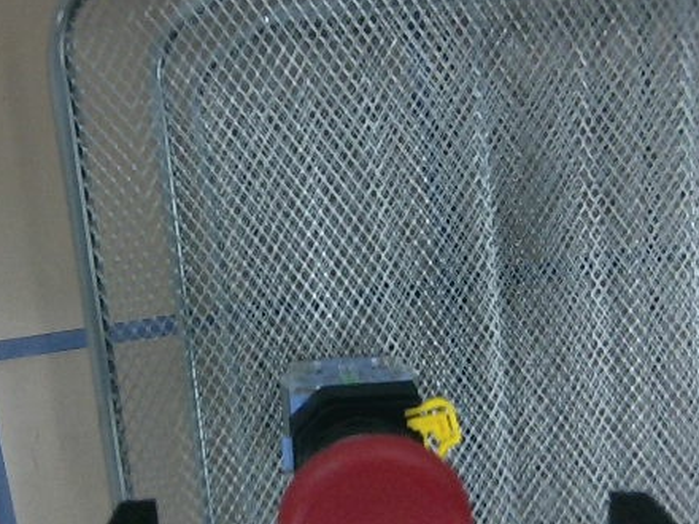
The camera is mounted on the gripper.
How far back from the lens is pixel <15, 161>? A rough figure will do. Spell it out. Thirty-three centimetres
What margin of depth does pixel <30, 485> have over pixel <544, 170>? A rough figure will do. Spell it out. Seven centimetres
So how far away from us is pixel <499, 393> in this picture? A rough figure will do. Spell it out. Twenty-nine centimetres
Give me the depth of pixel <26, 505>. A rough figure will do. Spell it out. Thirty-five centimetres
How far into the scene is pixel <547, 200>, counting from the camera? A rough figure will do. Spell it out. Twenty-nine centimetres
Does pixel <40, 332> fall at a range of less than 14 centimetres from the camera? No
